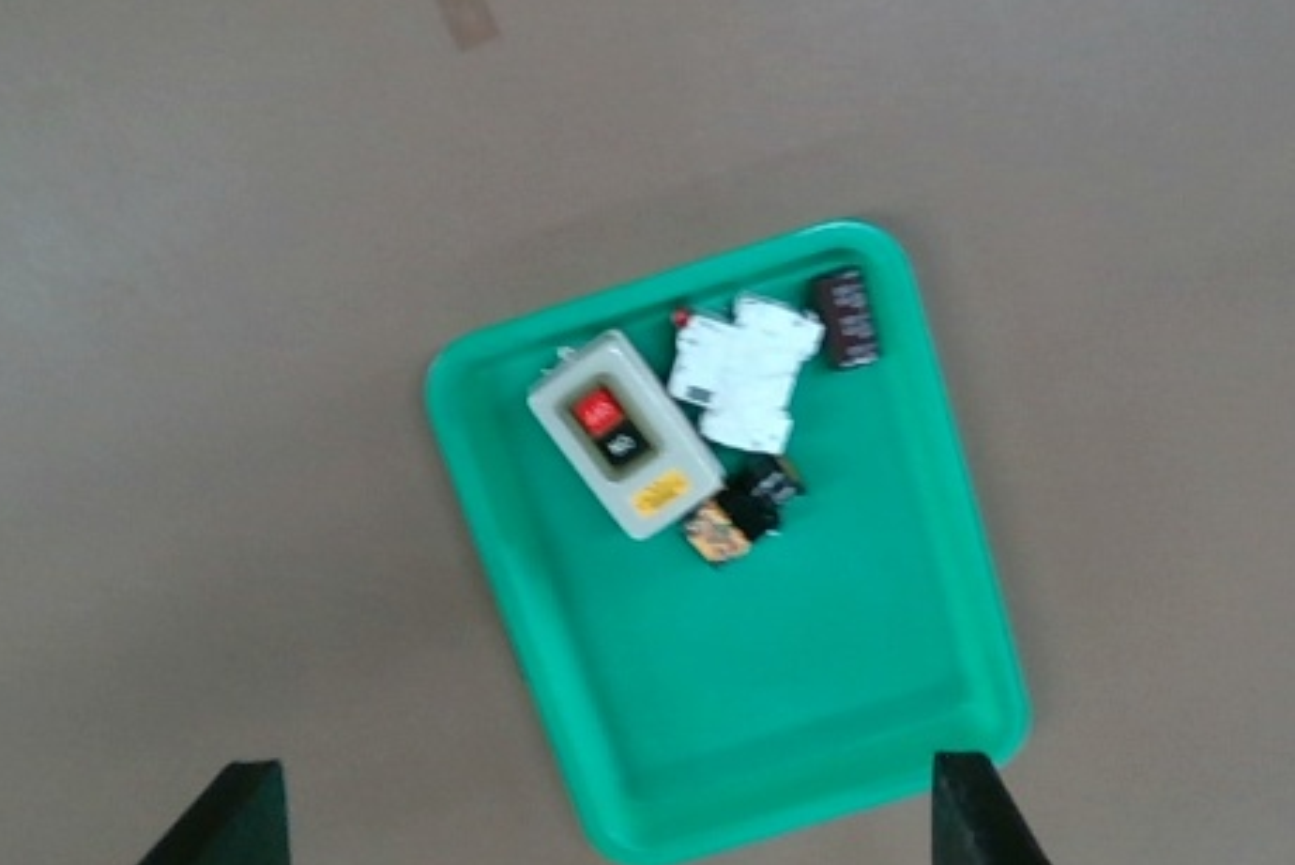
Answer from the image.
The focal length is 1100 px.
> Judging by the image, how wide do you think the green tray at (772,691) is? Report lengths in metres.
It measures about 0.265 meters.
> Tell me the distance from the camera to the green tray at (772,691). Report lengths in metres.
Somewhere near 0.637 meters.
